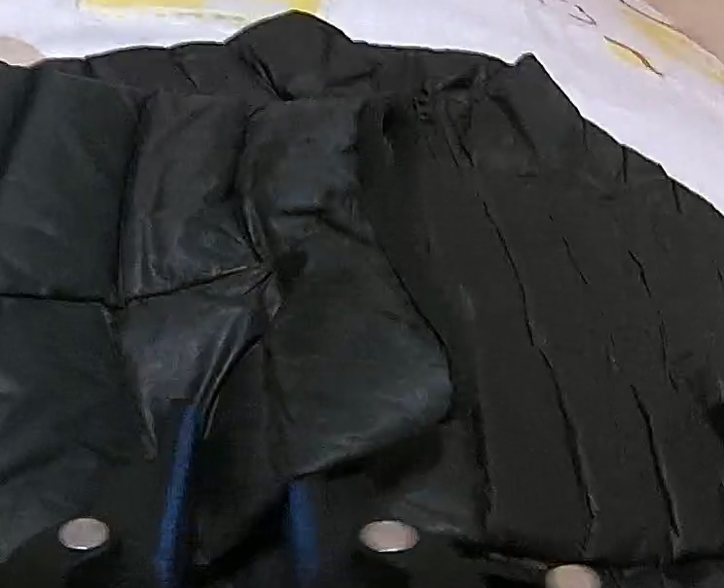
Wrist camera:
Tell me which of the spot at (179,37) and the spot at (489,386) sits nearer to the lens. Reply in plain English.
For the spot at (179,37) versus the spot at (489,386), closer to the camera is the spot at (489,386).
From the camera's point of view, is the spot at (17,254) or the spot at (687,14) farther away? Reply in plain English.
From the camera's viewpoint, the farther of the spot at (687,14) and the spot at (17,254) is the spot at (687,14).
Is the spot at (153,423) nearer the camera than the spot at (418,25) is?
yep
